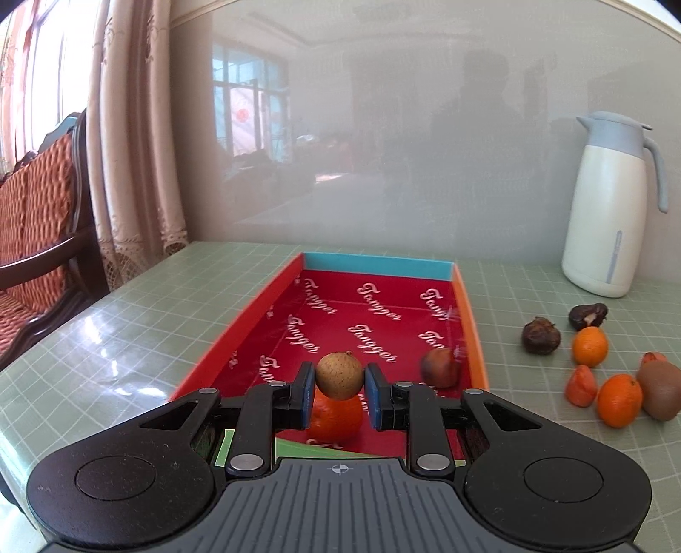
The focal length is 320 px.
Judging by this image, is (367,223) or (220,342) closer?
(220,342)

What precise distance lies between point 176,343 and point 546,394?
33.2 centimetres

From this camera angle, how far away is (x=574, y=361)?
23.1 centimetres

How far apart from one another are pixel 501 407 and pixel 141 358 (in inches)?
11.54

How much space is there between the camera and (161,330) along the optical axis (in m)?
0.298

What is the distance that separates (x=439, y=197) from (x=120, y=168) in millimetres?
575

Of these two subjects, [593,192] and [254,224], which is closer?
[593,192]

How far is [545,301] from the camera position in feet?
1.086

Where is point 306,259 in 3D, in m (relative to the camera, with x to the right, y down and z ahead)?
(-0.035, -0.037, 0.332)

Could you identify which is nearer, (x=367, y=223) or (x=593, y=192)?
(x=593, y=192)

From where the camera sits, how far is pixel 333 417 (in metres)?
0.167

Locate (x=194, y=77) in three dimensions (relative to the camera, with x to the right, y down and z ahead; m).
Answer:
(-0.294, -0.438, 0.481)

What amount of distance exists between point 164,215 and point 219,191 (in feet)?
0.404

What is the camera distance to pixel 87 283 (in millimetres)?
560

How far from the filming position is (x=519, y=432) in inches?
2.59

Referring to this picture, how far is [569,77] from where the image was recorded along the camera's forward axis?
1.010 ft

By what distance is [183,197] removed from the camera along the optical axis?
1.977 ft

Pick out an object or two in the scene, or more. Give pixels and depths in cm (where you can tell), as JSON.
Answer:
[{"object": "pale curtain", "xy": [131, 141], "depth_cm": 46.6}, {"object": "dark wood chair", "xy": [38, 238]}, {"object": "window", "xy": [251, 114]}]
